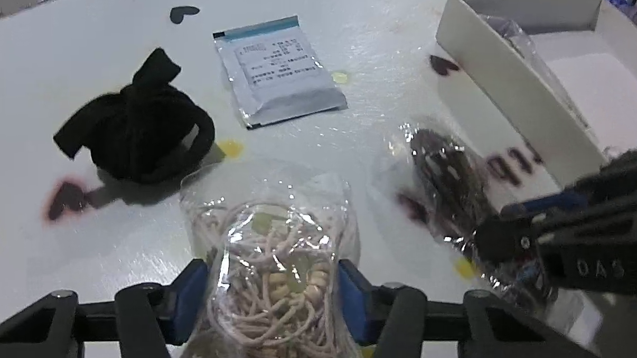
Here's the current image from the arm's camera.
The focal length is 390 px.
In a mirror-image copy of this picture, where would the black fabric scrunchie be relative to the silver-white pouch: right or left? right
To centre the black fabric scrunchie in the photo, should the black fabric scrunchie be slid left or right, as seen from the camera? right
